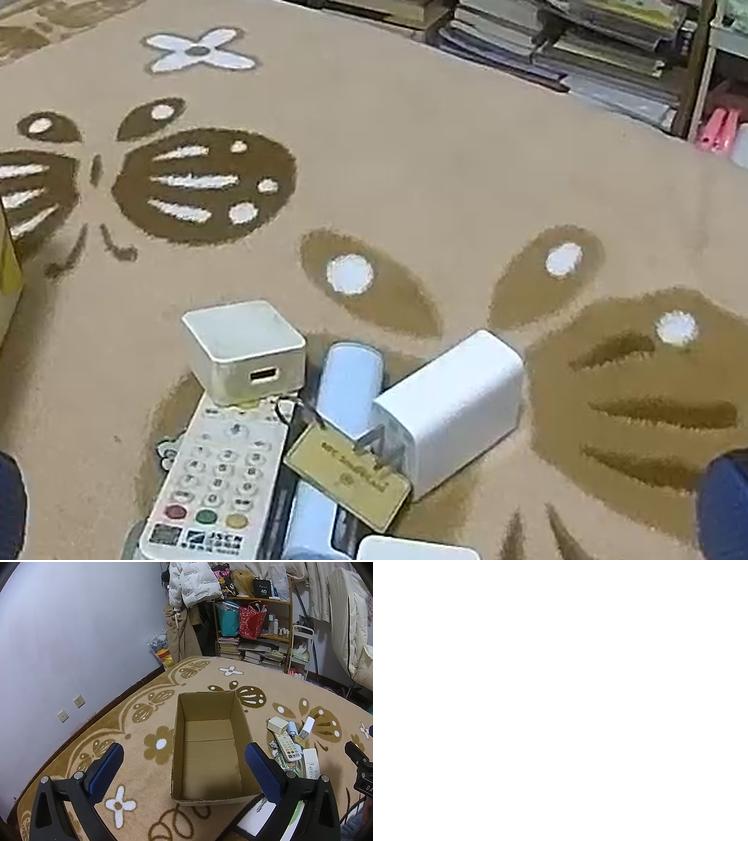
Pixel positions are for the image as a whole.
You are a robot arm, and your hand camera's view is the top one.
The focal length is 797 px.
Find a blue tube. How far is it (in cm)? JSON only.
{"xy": [324, 530], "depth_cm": 28.5}
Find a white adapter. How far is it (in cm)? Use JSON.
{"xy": [446, 413], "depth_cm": 30.1}
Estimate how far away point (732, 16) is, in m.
0.991
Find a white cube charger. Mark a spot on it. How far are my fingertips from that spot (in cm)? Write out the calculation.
Where the fingertips would meet: pixel (366, 443), depth ≈ 12.9 cm
White cube charger: pixel (242, 354), depth ≈ 32.9 cm
Ahead = object depth − fingertip depth = 32.9 − 12.9 = 20.0 cm
Right of the fingertips ≈ -5.0 cm
Down from the fingertips ≈ 1.8 cm
Straight-line distance = √(ahead² + right² + down²) = √(20.0² + (-5.0)² + 1.8²) = 20.7 cm
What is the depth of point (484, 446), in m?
0.332
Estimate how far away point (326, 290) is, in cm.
41.1
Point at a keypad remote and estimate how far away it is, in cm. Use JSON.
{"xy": [210, 489], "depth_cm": 28.1}
